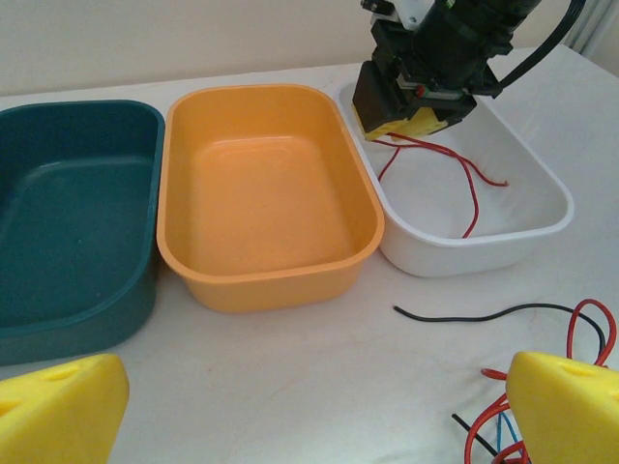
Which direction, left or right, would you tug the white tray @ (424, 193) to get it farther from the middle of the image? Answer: Right
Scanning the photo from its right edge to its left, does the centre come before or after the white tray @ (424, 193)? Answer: After
